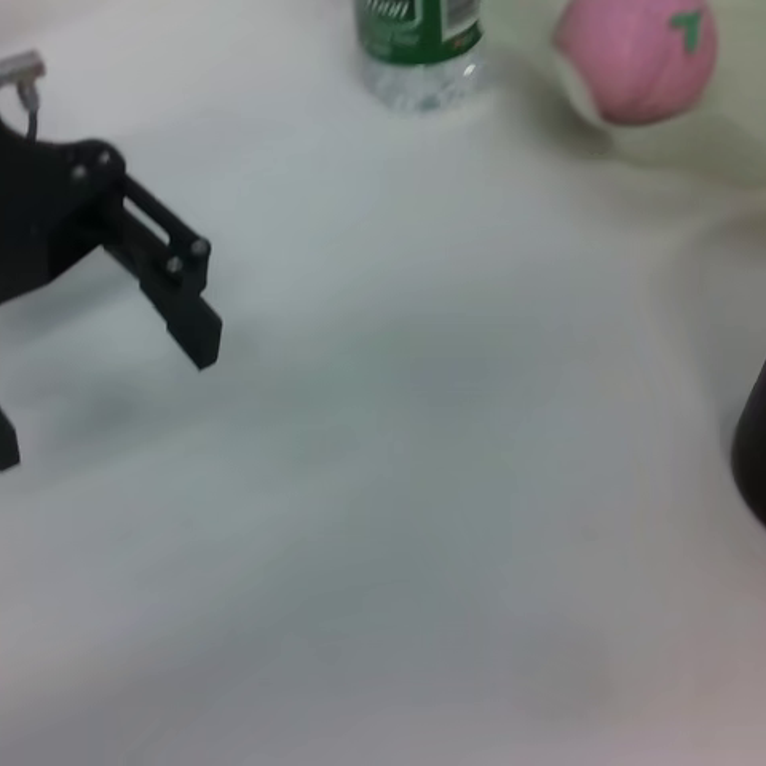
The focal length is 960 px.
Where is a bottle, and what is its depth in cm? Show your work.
Position in the image: (420, 43)
Edges: (363, 55), (481, 55)
Apparent size = 481 - 363 = 118 px
Real size ≈ 5.4 cm
Distance = focal length × real size / apparent size = 960 × 5.4 / 118 = 43.9 cm
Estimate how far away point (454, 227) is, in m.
0.418
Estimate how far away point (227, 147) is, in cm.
46.6
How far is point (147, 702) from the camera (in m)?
0.317
